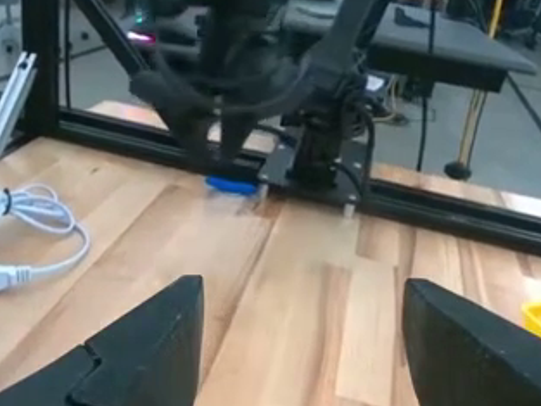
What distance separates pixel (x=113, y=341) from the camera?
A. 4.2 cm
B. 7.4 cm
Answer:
B
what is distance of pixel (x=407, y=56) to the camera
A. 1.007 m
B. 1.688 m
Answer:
A
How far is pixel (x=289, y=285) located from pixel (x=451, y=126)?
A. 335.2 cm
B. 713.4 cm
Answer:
A
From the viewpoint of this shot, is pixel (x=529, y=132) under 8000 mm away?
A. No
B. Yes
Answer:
B
